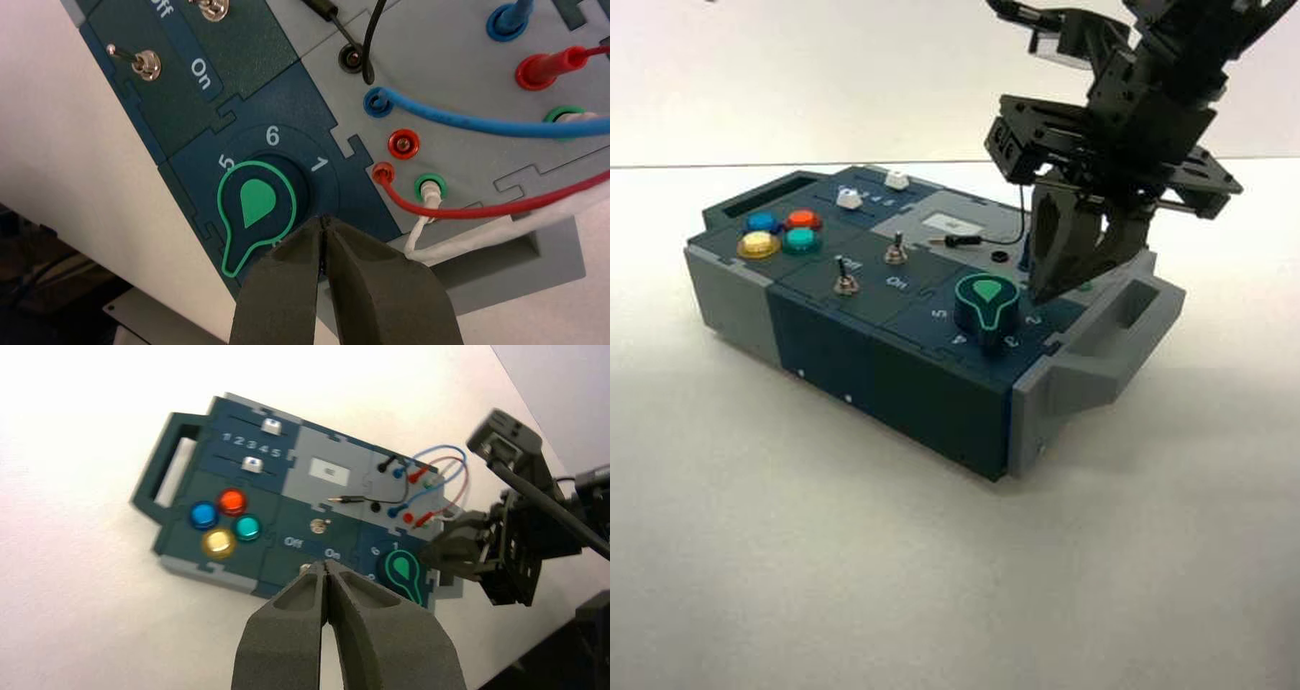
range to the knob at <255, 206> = 15 cm
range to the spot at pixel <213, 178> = 18 cm
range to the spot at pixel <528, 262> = 14 cm
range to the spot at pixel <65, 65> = 30 cm
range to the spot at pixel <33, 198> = 36 cm
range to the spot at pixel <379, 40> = 14 cm
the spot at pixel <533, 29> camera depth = 12 cm
